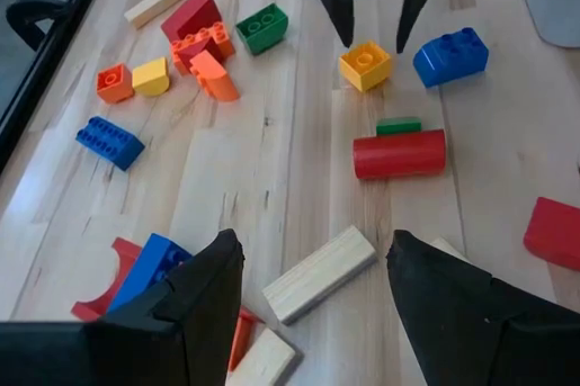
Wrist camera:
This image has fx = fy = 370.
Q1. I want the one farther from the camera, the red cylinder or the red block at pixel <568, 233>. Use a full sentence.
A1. Depth comparison of the red cylinder and the red block at pixel <568, 233>: the farther is the red cylinder.

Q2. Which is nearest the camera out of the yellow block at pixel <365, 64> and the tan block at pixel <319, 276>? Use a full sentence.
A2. In the depth comparison of the yellow block at pixel <365, 64> and the tan block at pixel <319, 276>, the closer one is the tan block.

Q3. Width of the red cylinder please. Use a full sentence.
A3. To fit around the red cylinder, the fingers should spread 1.2 inches.

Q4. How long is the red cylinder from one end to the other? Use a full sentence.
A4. The actual length of the red cylinder is close to 2.4 inches.

